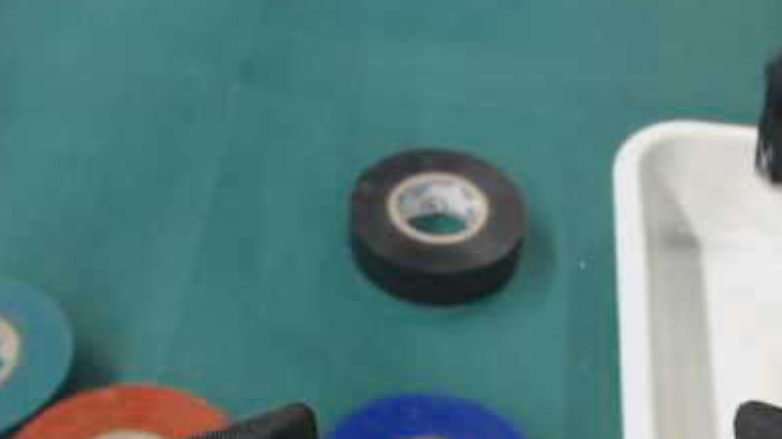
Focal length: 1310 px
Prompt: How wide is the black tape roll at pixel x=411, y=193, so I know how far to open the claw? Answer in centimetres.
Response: I'd say 6.3 cm.

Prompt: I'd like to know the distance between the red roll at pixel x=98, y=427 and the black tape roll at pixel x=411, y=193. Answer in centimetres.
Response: They're about 15.0 cm apart.

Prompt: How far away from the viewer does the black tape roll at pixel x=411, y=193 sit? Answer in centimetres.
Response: It's roughly 49.0 cm from the lens.

